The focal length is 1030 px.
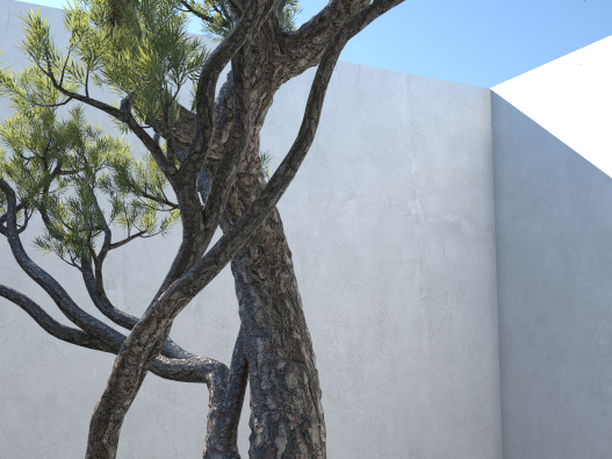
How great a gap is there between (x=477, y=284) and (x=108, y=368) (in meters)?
2.31

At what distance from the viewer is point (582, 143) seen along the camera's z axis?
559cm

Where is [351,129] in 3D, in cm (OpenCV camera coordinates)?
(24, -53, 569)

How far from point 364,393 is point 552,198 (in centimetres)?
149

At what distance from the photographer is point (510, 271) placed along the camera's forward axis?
5963 mm

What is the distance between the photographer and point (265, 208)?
1.34 meters

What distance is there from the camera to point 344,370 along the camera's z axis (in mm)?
5399

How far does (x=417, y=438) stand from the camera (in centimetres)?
557

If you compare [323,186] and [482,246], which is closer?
[323,186]

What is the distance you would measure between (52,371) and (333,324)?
60.8 inches

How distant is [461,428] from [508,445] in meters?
0.32

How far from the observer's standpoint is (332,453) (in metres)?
5.27

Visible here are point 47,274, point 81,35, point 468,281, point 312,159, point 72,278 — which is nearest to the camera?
point 81,35

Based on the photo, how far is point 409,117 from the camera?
19.4 ft

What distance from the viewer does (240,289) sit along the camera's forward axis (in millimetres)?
1945

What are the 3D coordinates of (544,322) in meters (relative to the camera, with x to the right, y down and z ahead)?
(1.31, 0.51, 5.69)

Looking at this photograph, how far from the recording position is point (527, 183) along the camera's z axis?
233 inches

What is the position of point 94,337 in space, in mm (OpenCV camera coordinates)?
(-447, 226, 2151)

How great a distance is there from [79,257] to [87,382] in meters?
2.40

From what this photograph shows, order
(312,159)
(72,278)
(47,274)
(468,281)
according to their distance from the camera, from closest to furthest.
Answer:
1. (47,274)
2. (72,278)
3. (312,159)
4. (468,281)

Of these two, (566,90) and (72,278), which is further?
(566,90)

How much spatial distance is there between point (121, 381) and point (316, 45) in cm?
72

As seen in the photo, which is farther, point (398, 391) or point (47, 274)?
point (398, 391)
